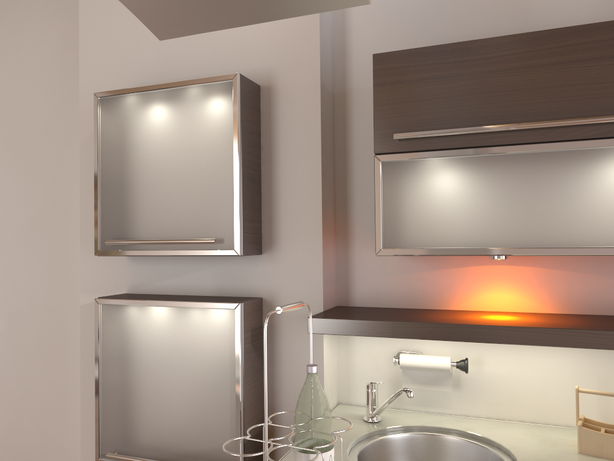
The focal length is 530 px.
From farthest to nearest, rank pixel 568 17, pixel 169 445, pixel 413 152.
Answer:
pixel 169 445
pixel 568 17
pixel 413 152

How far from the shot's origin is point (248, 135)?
179cm

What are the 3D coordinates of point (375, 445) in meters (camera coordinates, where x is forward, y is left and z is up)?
(1.61, -0.21, -0.65)

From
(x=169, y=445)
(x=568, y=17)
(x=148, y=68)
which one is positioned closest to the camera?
(x=568, y=17)

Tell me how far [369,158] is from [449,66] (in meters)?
0.49

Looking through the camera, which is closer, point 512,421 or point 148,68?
point 512,421

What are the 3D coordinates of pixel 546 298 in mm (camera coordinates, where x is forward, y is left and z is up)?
(1682, -758, -213)

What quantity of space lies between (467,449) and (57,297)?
184 centimetres

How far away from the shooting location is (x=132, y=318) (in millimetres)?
1878

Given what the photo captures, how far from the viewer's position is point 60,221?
94.8 inches

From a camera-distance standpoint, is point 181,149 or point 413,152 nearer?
point 413,152

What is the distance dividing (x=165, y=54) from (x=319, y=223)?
0.91 m

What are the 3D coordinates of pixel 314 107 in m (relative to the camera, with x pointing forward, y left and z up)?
(1.81, -0.03, 0.42)

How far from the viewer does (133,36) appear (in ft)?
6.86

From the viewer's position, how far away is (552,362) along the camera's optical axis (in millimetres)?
1674

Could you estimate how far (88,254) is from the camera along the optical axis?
2.16 meters

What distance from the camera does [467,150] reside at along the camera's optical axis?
58.0 inches

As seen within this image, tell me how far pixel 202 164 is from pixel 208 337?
0.58 metres

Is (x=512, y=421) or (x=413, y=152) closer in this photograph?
(x=413, y=152)

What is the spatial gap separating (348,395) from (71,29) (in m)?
1.99

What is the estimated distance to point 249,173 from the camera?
179 cm

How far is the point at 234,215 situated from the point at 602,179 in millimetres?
1061

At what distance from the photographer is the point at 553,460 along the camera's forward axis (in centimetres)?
141
